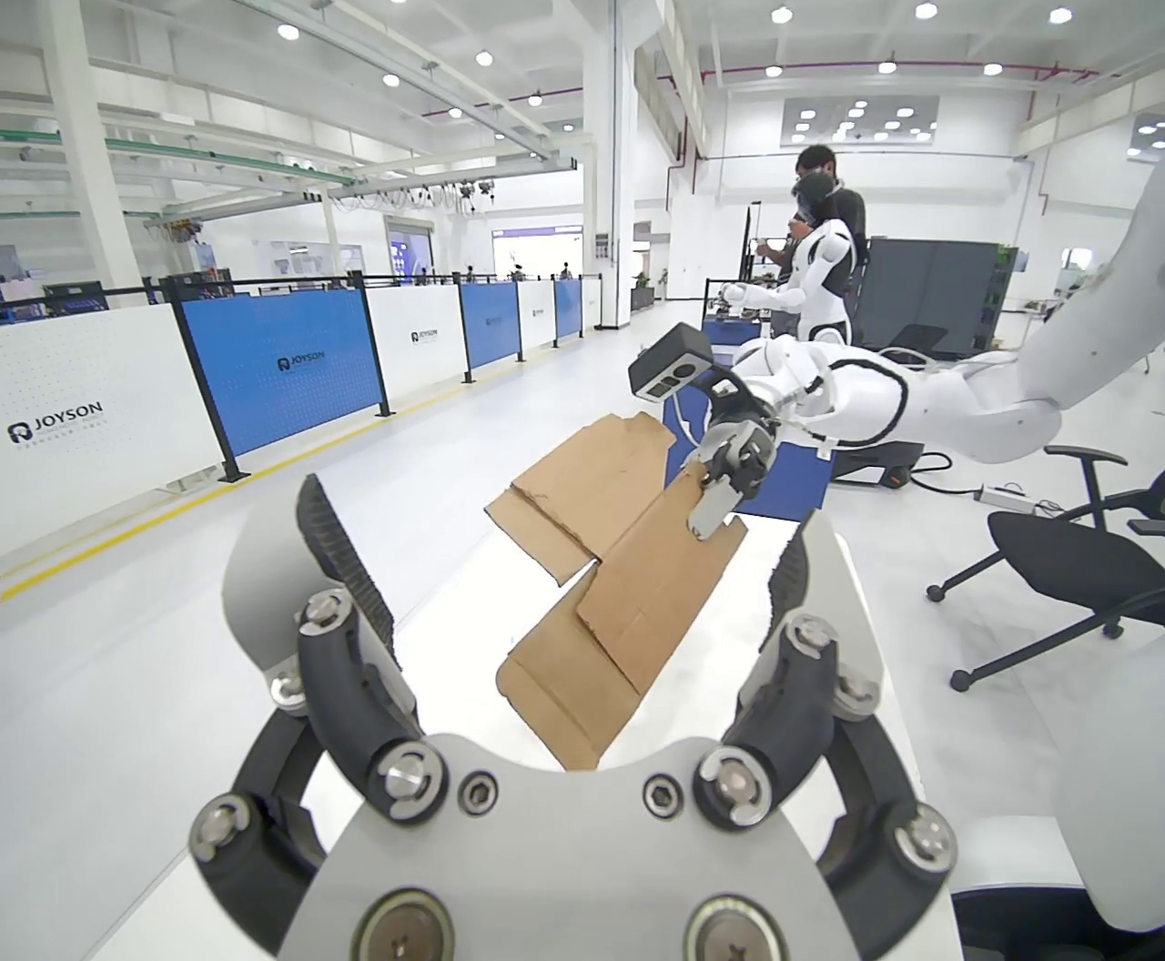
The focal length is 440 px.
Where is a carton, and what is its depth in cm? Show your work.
Location: (596, 499)
Opposite edges: (490, 515), (680, 639)
Apparent span = √((680 − 490)² + (639 − 515)²) = 227 px
Actual span ≈ 14.9 cm
Depth = focal length × actual span ÷ apparent span = 440 × 14.9 ÷ 227 = 28.9 cm
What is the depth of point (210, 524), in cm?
207.7
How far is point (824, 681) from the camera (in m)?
0.071
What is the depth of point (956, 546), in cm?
185.1
